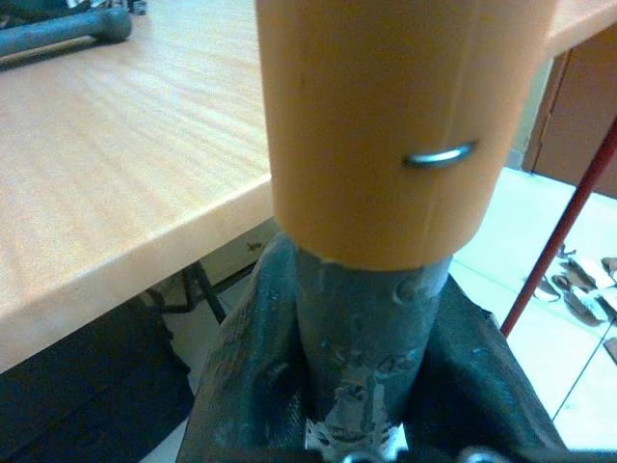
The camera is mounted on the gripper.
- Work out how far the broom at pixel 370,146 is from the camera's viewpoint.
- Approximately 49mm
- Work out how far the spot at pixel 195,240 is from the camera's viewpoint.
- Approximately 165mm
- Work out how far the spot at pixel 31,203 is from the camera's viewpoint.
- Approximately 180mm
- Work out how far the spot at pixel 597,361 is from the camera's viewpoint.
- Approximately 856mm
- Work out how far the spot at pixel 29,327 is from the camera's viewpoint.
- Approximately 136mm
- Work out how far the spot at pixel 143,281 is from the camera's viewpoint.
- Approximately 157mm
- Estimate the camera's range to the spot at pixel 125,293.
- Approximately 154mm
